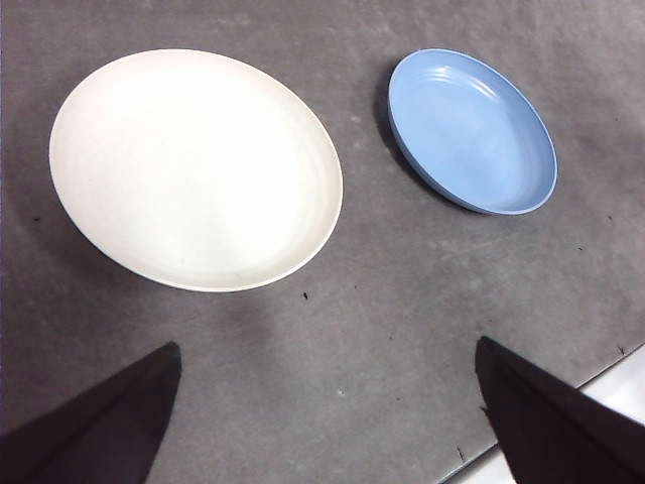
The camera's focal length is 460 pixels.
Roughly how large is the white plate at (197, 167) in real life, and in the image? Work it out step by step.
True size ≈ 19.8 cm
Edges: (53, 123), (337, 218)
Size in the image = √((337 − 53)² + (218 − 123)²) = 299 px
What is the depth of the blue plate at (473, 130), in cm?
45.1
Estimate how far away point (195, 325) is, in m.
0.299
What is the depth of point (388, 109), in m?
0.432
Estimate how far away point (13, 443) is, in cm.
7.6
